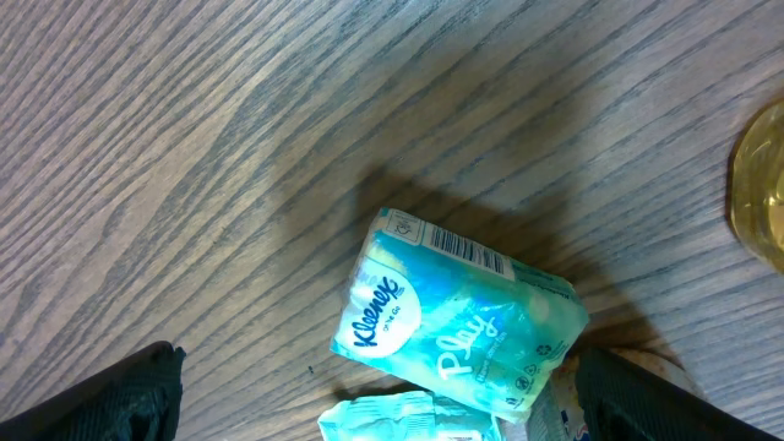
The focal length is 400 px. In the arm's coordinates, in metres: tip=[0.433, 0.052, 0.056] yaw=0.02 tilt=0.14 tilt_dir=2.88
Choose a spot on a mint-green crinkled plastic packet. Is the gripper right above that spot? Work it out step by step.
Mint-green crinkled plastic packet: at (461, 320)
Going straight down, the gripper lands at: (402, 287)
Error right in the picture ≈ 0.019 m
Error up in the picture ≈ -0.010 m
Picture right, in the arm's axes = (cos(yaw), sin(yaw)) = (cos(0.02), sin(0.02)) = (1.000, 0.020)
Picture up, in the arm's axes = (-sin(yaw), cos(yaw)) = (-0.020, 1.000)
Move = error right × picture right + error up × picture up = 0.019 × (1.000, 0.020) + (-0.010) × (-0.020, 1.000) = (0.019, -0.010) m
Goal = tip + move = (0.433, 0.052) + (0.019, -0.010) = (0.452, 0.042) m
Length of the move = √(0.019² + (-0.010)²) = 0.021 m
Lined up (within 0.02 m)? 0.021 ≥ 0.02, so no
